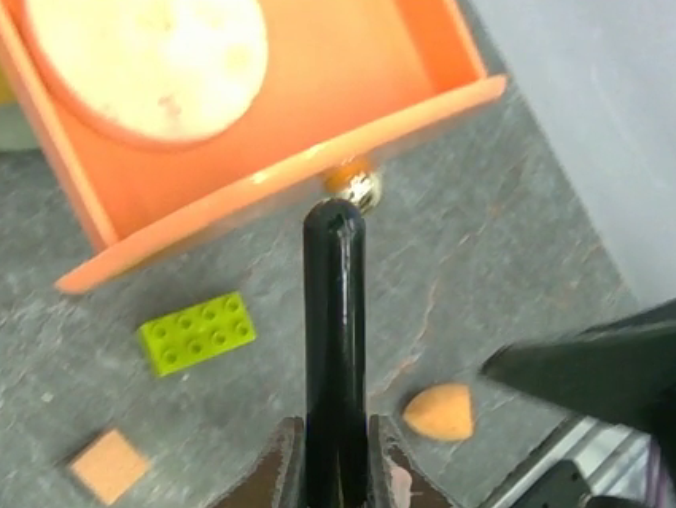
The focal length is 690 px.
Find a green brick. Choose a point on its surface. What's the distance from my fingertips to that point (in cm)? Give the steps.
Where the fingertips would meet: pixel (337, 434), depth ~ 14.9 cm
Green brick: pixel (198, 333), depth ~ 41.1 cm
Ahead = object depth - fingertip depth = 41.1 - 14.9 = 26.2 cm
Right of the fingertips ~ -8.7 cm
Down from the fingertips ~ -2.7 cm
Straight-line distance = sqrt(ahead**2 + right**2 + down**2) = sqrt(26.2**2 + (-8.7)**2 + (-2.7)**2) = 27.7 cm
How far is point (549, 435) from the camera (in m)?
0.56
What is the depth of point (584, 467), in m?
0.56
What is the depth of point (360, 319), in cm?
12.6
